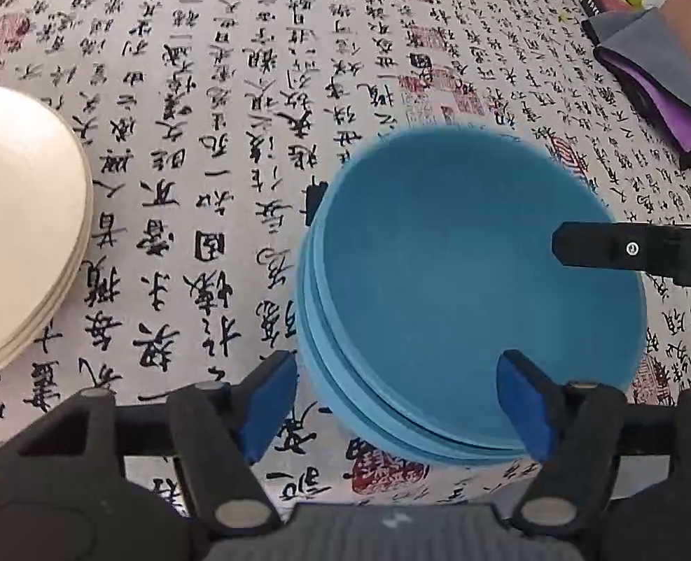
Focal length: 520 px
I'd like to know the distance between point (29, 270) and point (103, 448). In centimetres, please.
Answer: About 21.9 cm.
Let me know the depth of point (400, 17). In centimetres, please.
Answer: Somewhere near 46.0 cm.
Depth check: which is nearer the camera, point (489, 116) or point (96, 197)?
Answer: It looks like point (96, 197) is nearer.
